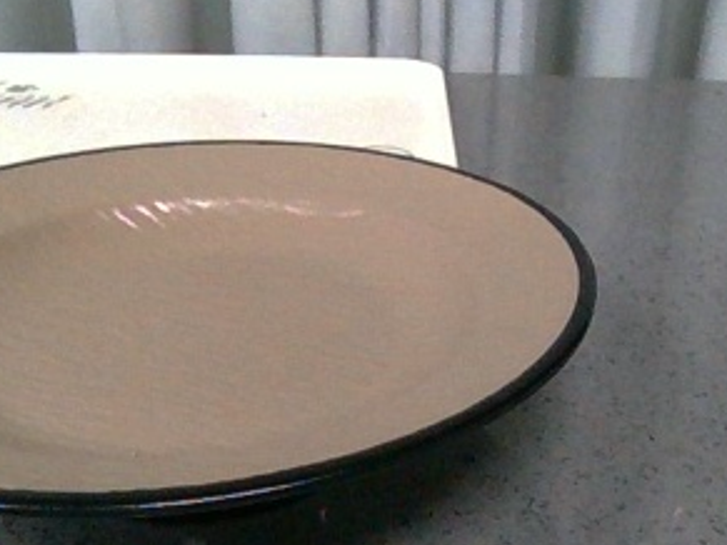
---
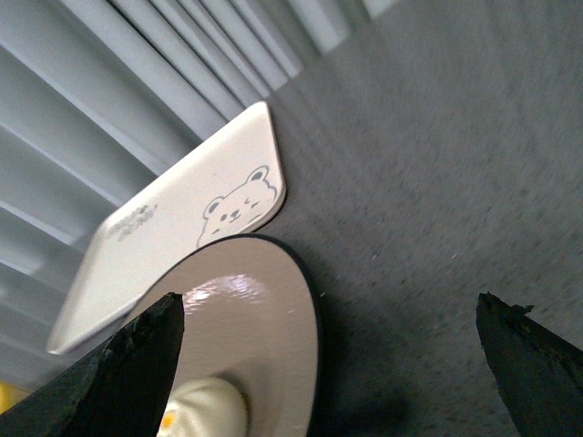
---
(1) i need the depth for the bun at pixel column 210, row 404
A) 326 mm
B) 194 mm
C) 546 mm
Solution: B)
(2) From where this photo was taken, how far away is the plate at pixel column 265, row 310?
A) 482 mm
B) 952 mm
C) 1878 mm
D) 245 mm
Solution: D)
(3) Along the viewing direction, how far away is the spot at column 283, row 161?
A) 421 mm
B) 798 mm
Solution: A)
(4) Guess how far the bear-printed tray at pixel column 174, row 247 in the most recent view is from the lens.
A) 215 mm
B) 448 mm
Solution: B)
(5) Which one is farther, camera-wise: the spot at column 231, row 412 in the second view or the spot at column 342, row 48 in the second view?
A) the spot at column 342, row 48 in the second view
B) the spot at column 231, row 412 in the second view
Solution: A)
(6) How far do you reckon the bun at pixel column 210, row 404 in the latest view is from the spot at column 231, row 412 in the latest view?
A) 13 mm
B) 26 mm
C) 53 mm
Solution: A)
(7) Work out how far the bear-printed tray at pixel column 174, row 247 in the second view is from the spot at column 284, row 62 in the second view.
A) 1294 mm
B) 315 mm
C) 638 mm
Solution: B)
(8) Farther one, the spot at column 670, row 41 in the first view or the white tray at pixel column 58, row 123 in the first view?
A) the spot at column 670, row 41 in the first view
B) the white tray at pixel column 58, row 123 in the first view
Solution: A)
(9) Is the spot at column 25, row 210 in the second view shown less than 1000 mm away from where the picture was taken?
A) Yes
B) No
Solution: A)
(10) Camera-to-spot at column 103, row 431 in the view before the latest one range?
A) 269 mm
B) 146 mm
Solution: A)
